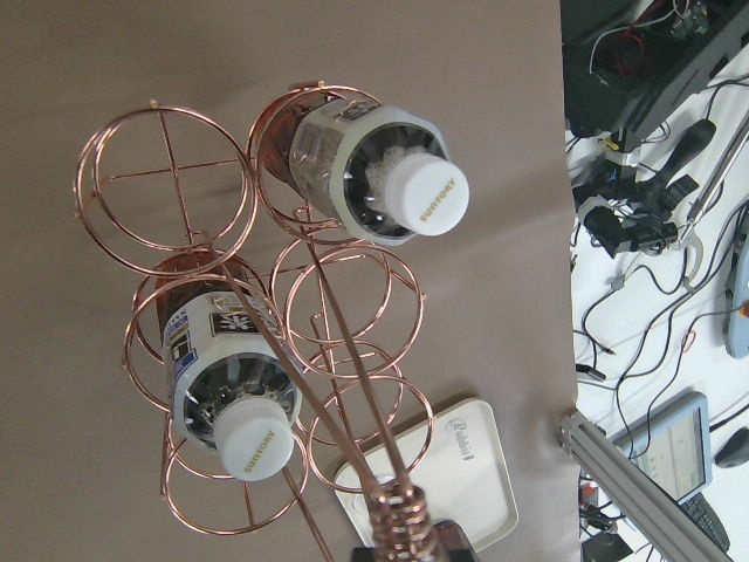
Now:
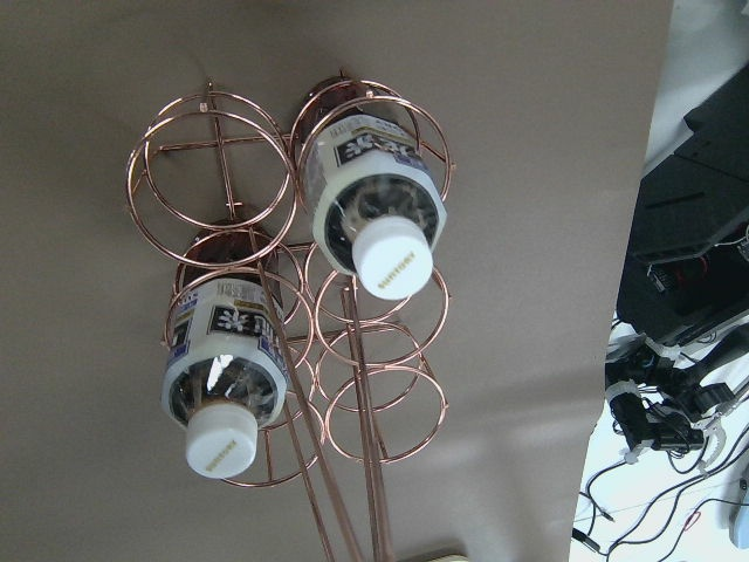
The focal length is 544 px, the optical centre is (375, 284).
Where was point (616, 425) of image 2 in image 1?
[593, 241]
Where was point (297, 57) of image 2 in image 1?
out of view
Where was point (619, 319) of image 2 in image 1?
[575, 135]
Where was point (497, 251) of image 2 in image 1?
[435, 55]
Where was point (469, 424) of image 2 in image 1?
[451, 254]
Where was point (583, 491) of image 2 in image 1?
[579, 329]
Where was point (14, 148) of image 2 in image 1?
out of view
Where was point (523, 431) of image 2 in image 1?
[504, 253]
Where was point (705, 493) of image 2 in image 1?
[695, 311]
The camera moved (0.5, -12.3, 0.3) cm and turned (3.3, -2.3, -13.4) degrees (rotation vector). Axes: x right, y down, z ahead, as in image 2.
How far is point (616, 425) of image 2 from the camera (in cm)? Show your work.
Same point in image 1: (593, 241)
Lens distortion: small
With the camera's turn undone = (593, 241) rotated by (-3.3, 2.3, 13.4) degrees = (619, 327)
Parallax in y = 327 − 425 = -98 px
Pixels from centre = 327 − 284 = 43 px
Depth = (focal length × move down − pixels from centre × move ahead) ÷ parallax = (544 × (-12.3) − 43 × 0.3) ÷ (-98) = (-6691.2 − 12.9) ÷ (-98) = -6704.1 ÷ (-98) = 68.4 cm
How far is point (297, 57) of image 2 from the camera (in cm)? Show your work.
Same point in image 1: out of view, so can't triangulate
Depth by eye ≈ 36.7 cm
